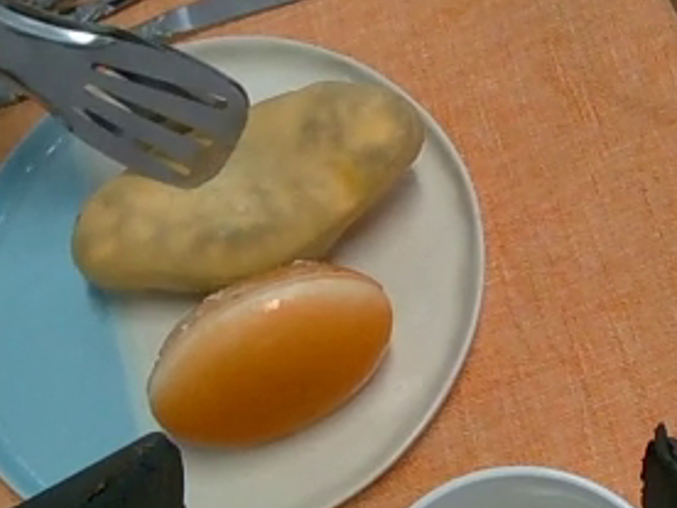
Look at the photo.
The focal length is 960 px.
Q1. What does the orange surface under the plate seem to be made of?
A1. It seems to be made of woven fabric.

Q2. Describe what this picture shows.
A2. A slotted utensil is held over a blue and white plate with a shiny orange-brown bun-like item and a longer yellowish item on it, all on an orange cloth.

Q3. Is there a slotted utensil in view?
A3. Yes, there is.

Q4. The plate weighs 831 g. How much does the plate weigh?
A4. 831 g

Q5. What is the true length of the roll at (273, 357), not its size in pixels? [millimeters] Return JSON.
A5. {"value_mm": 82}

